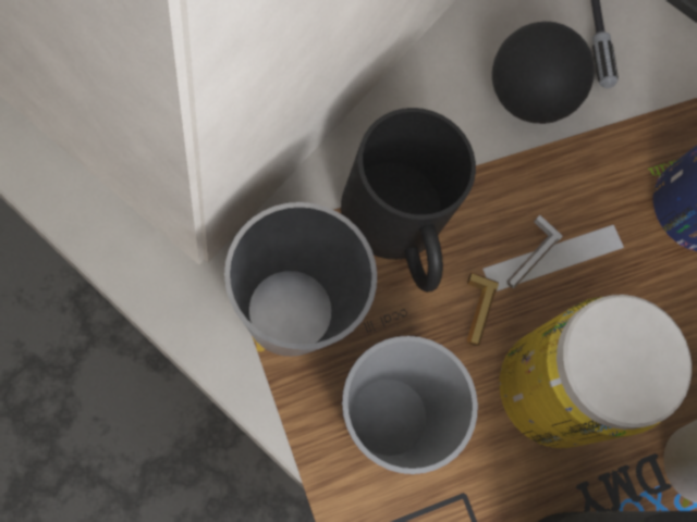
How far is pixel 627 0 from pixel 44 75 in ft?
1.546

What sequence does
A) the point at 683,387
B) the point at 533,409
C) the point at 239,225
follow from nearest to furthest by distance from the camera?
the point at 683,387
the point at 533,409
the point at 239,225

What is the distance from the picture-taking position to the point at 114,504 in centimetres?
134.5

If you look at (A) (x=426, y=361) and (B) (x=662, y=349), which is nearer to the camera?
(B) (x=662, y=349)

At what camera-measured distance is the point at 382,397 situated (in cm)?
60.5

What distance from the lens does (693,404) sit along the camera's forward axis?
63.7 cm

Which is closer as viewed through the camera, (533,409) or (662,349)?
(662,349)

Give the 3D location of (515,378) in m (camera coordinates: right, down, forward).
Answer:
(0.109, 0.077, 0.580)

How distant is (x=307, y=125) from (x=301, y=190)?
0.073 meters

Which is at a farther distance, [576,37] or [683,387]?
[576,37]

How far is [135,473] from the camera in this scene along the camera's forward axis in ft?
4.465

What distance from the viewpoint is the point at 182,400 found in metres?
1.400

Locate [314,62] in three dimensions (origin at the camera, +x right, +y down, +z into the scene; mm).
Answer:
(-19, -110, 490)

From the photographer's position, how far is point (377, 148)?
61.7cm

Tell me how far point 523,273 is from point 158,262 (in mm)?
259

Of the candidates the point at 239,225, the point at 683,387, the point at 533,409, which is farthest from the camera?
the point at 239,225

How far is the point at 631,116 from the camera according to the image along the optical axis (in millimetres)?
696

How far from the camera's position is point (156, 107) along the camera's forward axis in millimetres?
403

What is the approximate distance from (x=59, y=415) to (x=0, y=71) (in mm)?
906

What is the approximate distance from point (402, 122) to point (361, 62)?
4.8 centimetres

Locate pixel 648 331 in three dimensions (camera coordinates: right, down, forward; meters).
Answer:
(0.174, 0.041, 0.516)

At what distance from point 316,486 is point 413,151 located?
240 millimetres

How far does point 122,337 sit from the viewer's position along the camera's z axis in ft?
4.642
